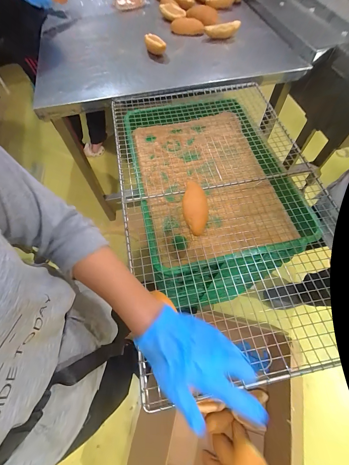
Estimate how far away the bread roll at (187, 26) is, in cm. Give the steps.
Edge pixels: (170, 25), (204, 28)
True size ≈ 14.9 cm
Size in pixels = √((204 - 170)² + (28 - 25)²) = 34 px
Focal length ≈ 210 px
Depth = focal length × true size / size in pixels = 210 × 14.9 / 34 = 92.0 cm
